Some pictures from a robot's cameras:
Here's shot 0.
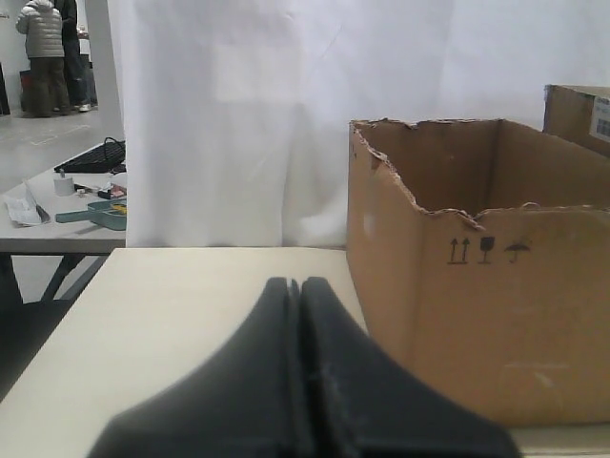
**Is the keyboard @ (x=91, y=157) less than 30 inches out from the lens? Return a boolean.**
false

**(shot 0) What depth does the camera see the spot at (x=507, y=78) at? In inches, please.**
25.7 inches

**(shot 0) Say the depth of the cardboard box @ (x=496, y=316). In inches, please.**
13.7 inches

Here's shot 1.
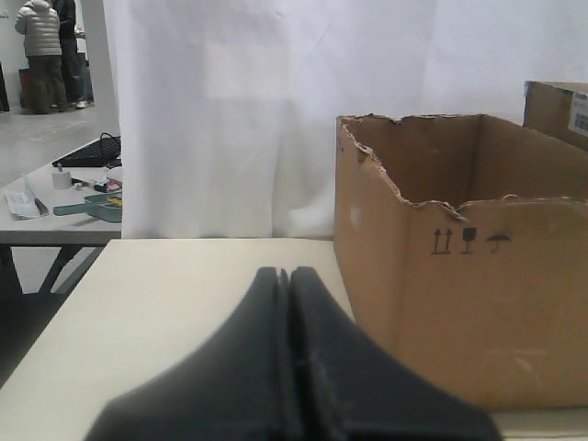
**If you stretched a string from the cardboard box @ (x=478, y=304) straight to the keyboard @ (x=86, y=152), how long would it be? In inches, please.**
43.0 inches

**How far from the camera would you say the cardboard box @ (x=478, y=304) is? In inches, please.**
13.7 inches

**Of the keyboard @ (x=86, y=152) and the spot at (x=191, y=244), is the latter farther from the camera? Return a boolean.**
false

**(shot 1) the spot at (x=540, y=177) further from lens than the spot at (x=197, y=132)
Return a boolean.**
false

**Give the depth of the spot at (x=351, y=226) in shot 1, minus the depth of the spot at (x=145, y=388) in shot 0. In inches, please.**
3.6 inches

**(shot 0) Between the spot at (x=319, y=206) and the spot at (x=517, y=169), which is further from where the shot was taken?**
the spot at (x=319, y=206)

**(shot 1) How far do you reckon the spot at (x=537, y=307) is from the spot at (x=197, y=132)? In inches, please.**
18.6 inches

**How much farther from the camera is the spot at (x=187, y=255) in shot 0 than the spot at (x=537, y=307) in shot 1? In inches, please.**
13.1 inches

